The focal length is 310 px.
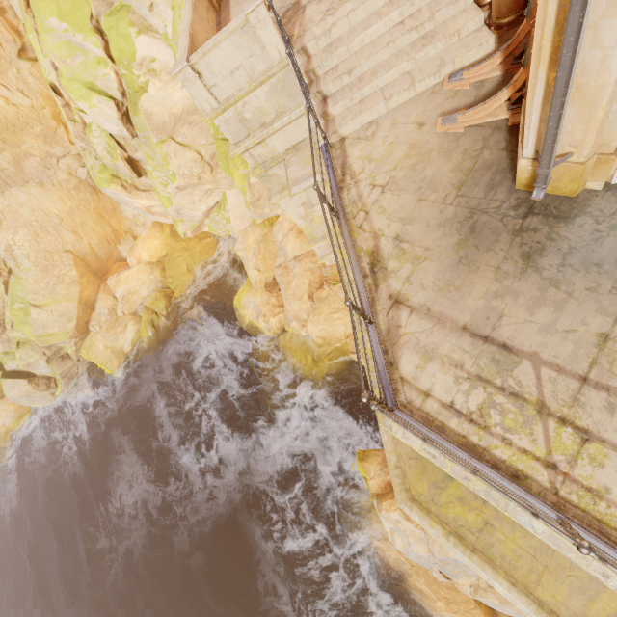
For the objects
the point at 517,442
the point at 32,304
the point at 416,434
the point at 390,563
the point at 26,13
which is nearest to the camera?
the point at 416,434

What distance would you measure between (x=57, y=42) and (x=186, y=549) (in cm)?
2255

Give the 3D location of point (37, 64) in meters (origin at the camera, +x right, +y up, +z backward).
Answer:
(-12.32, 11.09, -14.00)

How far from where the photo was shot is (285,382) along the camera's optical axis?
14.7m

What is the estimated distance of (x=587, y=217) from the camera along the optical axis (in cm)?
402

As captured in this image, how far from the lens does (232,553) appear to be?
540 inches

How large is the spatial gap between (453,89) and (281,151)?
4885 mm

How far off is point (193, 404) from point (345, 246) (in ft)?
52.7

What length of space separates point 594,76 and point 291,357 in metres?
13.1

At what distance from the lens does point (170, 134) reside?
14.1m

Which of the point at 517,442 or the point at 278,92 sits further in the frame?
the point at 278,92

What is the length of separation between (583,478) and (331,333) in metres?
10.7

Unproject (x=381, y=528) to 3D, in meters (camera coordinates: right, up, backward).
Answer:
(2.52, -7.63, -10.69)

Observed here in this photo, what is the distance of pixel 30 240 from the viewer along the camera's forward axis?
17.6m

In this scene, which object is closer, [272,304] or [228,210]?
[272,304]

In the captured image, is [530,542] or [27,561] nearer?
[530,542]

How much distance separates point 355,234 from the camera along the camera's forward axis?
5.64 m

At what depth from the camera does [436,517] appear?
8.09m

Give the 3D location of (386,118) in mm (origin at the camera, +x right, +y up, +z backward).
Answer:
(1609, 3947, -6395)

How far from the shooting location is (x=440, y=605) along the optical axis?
30.2ft

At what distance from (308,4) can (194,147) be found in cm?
897

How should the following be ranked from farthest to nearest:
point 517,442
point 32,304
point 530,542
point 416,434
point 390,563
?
1. point 32,304
2. point 390,563
3. point 530,542
4. point 517,442
5. point 416,434

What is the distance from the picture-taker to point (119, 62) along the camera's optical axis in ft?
40.9
